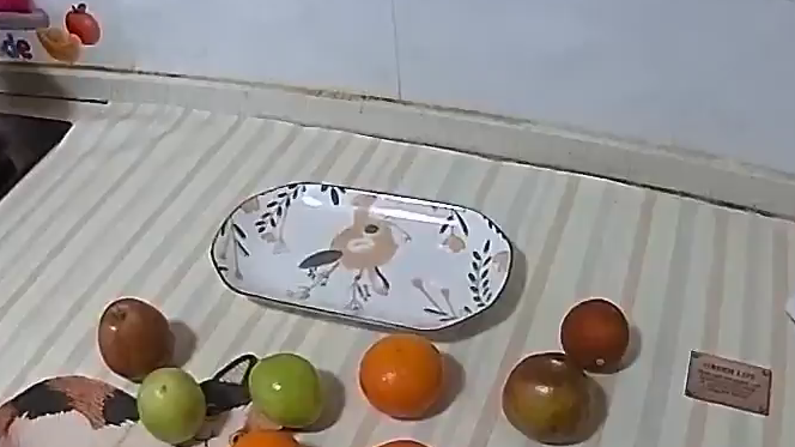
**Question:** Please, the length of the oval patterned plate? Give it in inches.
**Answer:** 10.9 inches

